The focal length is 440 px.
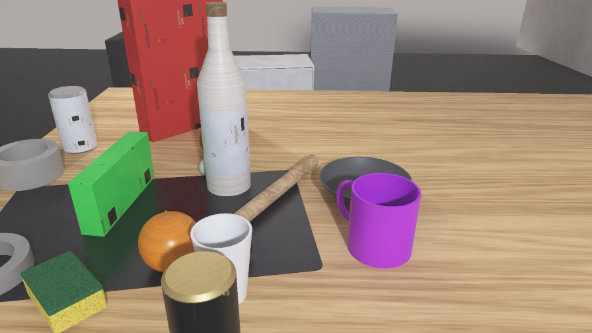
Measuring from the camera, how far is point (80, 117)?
2.782ft

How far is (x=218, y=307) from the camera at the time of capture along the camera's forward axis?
14.83 inches

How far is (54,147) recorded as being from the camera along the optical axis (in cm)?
78.9

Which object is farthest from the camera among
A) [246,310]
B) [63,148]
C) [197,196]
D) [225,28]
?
[63,148]

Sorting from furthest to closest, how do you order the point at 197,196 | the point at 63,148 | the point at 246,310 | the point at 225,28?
the point at 63,148 > the point at 197,196 > the point at 225,28 > the point at 246,310

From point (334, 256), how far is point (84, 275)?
31.3 centimetres

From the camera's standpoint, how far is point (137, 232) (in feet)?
2.113

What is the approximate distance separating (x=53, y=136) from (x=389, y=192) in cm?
74.2

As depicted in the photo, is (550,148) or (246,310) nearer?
(246,310)

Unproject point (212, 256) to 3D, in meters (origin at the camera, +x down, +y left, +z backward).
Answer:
(0.084, 0.078, -0.411)

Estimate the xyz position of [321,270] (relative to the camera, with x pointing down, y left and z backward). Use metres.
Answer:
(0.136, -0.033, -0.576)

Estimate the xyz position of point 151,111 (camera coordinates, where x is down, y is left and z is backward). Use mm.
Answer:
(-112, 296, -900)

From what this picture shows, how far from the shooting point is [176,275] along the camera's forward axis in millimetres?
387

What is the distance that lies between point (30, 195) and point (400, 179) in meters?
0.600

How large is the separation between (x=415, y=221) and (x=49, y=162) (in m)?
0.618

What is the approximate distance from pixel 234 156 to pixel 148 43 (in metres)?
0.320

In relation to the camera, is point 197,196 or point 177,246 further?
point 197,196

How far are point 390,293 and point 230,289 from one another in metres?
0.238

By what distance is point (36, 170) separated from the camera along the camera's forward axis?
74.6cm

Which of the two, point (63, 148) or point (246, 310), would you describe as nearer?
point (246, 310)

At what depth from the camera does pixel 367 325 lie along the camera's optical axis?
0.495 meters

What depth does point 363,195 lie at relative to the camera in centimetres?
62.2

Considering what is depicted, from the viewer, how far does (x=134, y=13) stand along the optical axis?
808 mm
